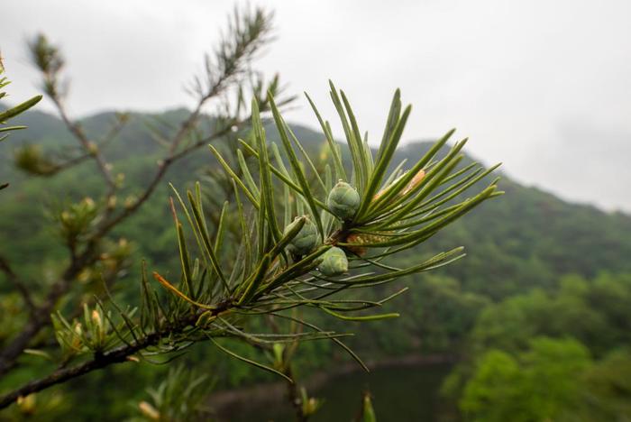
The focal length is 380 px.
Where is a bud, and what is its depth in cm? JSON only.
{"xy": [406, 188], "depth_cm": 12.8}
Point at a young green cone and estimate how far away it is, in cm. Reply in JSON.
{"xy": [343, 200], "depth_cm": 11.2}
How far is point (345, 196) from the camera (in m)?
0.111
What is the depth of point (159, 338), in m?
0.132
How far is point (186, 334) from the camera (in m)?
0.127
